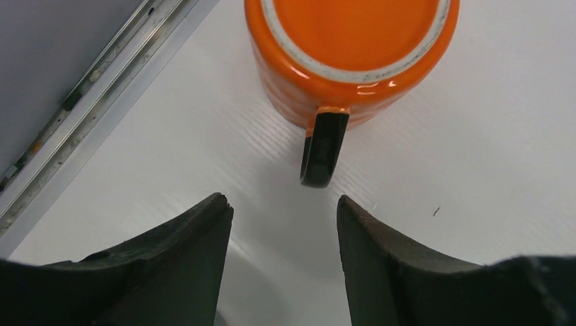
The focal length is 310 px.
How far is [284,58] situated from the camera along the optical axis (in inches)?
4.40

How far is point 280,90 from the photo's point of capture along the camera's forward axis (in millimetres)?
135

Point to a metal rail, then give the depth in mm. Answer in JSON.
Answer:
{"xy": [93, 91], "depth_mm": 215}

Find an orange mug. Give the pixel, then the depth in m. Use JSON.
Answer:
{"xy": [352, 45], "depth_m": 0.113}

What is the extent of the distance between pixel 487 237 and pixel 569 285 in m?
0.192

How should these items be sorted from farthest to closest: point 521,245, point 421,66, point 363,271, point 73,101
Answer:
point 73,101 → point 521,245 → point 421,66 → point 363,271

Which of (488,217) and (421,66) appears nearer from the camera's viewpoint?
(421,66)

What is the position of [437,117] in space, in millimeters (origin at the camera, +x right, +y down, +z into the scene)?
(95, -29, 193)

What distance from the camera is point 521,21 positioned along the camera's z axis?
0.632ft

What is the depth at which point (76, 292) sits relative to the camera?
0.159ft

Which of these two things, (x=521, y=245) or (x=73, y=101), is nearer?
(x=521, y=245)

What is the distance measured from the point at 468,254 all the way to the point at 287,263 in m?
0.116

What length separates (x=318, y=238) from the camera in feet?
0.638

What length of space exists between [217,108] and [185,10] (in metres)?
0.074

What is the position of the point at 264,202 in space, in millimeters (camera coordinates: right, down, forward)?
(-15, 25, 195)

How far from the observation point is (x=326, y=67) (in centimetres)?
11.1

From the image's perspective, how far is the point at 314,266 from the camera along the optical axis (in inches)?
7.65

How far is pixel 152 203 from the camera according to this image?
0.196 metres

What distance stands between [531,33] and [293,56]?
0.588 ft
